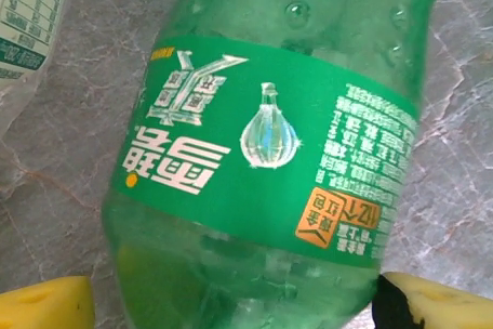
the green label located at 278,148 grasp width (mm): 32
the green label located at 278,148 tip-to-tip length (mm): 53
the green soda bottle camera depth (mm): 68
